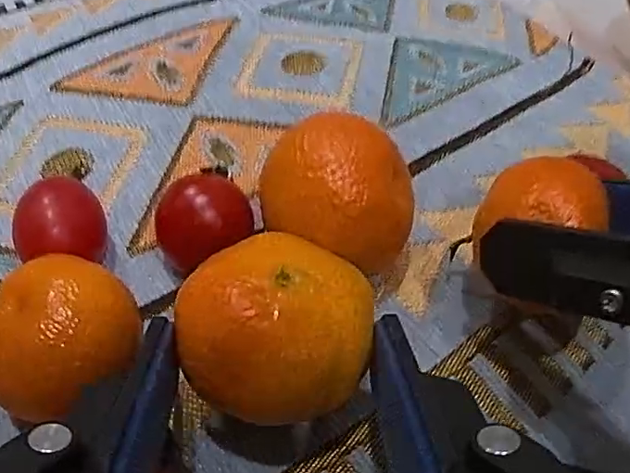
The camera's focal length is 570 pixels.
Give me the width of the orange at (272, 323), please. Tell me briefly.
A grasp on the orange at (272, 323) requires a jaw opening of about 4.0 cm.
